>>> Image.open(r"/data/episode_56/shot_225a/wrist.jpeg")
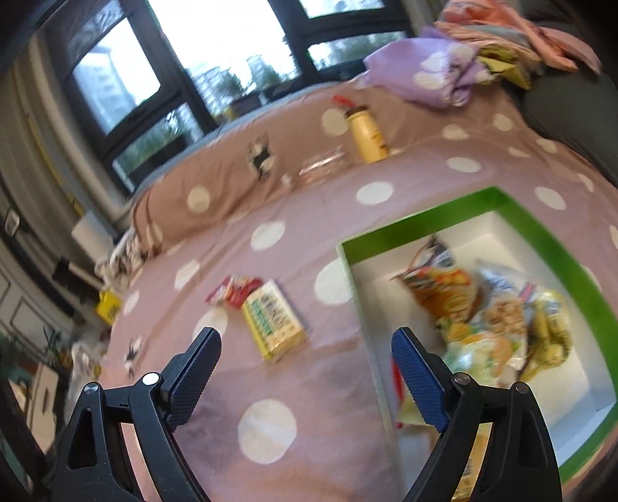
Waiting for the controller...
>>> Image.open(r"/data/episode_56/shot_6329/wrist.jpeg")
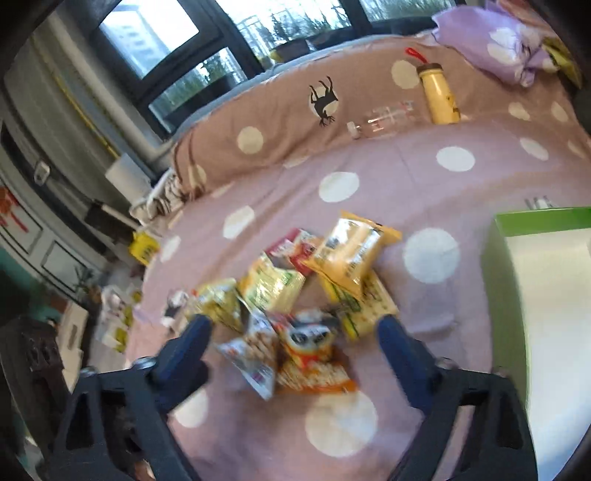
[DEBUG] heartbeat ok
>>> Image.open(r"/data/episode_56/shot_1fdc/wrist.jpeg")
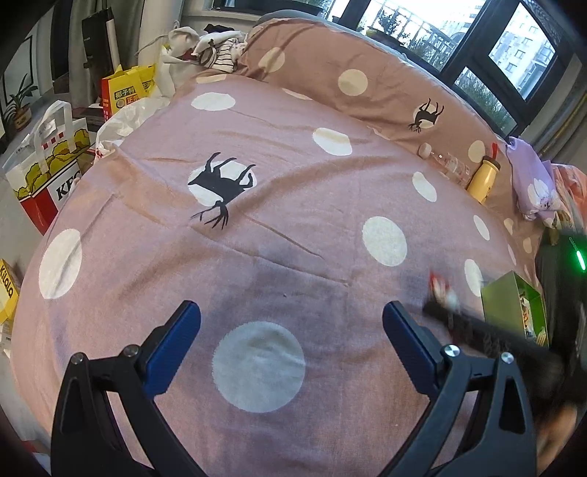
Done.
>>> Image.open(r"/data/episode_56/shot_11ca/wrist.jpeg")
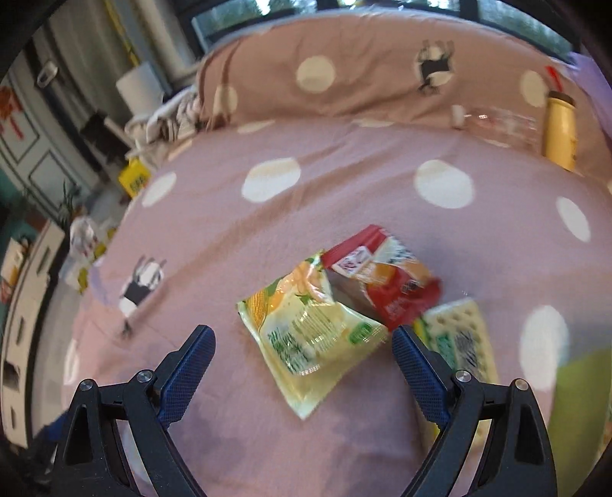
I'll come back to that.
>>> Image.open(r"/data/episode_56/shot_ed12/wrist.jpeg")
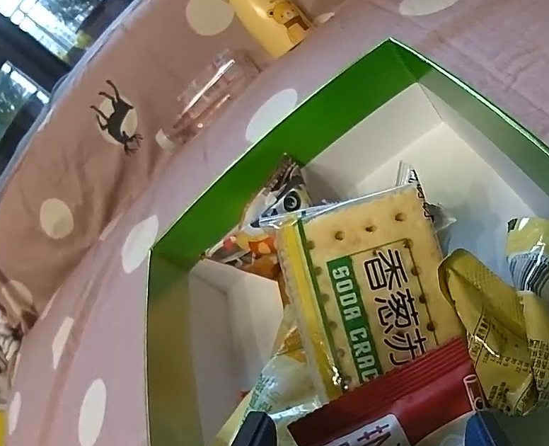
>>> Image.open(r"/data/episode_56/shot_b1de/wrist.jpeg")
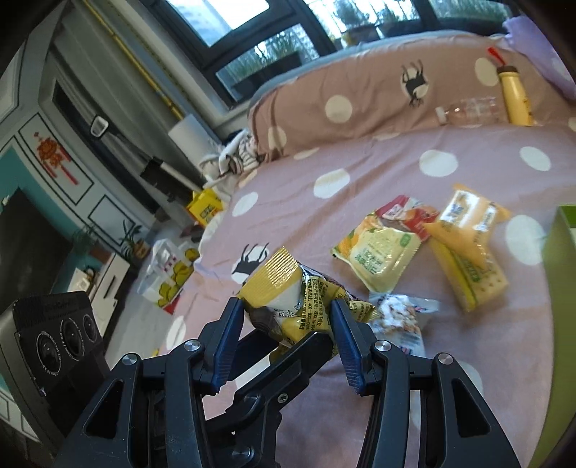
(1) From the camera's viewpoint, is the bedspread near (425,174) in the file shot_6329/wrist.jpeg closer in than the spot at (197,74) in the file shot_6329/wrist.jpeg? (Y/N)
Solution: Y.
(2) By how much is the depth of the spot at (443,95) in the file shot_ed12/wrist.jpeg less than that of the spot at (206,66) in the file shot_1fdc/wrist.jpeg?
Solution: 15.6cm.
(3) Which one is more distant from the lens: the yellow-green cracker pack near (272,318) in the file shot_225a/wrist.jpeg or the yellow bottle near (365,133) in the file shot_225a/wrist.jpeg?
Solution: The yellow bottle.
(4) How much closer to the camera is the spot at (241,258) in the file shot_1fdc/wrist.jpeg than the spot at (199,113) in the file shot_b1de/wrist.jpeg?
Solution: 88.5cm.
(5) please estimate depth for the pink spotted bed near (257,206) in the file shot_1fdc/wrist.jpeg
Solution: 21.8cm.
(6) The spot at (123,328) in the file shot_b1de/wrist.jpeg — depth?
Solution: 145.4cm.
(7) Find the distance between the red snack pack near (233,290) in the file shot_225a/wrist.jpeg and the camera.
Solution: 33.5cm.
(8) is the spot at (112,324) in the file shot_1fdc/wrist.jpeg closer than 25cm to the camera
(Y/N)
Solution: Y.
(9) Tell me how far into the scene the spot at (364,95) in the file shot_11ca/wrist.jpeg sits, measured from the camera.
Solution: 31.7cm.
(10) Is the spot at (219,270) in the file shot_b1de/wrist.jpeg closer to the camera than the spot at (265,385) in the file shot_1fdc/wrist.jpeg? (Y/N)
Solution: N.
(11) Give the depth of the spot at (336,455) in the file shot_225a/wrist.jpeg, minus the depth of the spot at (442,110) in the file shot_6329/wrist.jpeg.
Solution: -17.2cm.
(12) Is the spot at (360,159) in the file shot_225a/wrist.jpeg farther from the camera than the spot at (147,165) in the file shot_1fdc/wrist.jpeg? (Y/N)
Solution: Y.
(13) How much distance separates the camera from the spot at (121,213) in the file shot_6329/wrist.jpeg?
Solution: 112.4cm.
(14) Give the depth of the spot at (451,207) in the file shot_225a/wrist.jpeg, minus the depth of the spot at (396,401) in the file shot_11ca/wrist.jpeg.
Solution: 9.2cm.
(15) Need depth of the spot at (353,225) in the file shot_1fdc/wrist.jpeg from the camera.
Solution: 25.2cm.
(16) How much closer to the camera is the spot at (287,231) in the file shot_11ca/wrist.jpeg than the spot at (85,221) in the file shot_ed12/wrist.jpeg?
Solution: 48.2cm.
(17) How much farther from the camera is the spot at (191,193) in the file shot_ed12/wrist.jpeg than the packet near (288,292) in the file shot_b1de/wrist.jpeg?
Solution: 36.8cm.
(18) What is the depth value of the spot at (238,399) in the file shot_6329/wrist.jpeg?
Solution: 22.4cm.
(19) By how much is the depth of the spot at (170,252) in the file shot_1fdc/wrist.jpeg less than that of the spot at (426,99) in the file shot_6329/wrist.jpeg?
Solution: 18.8cm.
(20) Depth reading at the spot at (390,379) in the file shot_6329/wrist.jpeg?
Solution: 17.4cm.
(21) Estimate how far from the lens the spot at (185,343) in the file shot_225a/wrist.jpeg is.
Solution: 32.6cm.
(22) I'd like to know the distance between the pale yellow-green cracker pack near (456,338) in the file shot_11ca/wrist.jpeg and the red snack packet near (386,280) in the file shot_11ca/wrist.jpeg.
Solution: 6.4cm.
